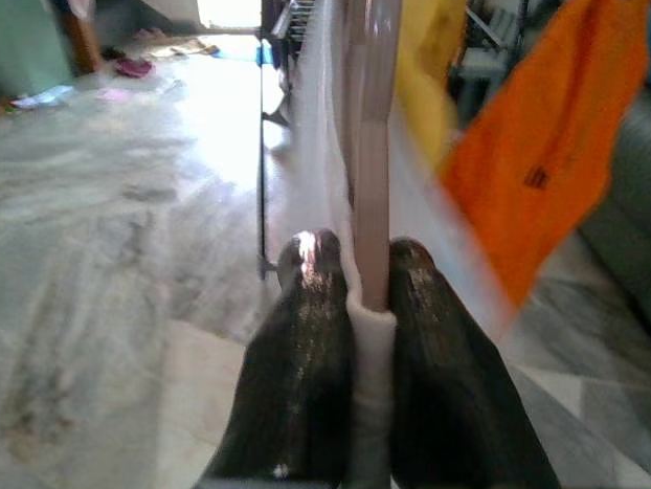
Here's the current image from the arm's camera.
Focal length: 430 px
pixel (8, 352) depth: 0.905 meters
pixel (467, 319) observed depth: 0.065 meters
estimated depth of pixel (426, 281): 0.070 meters
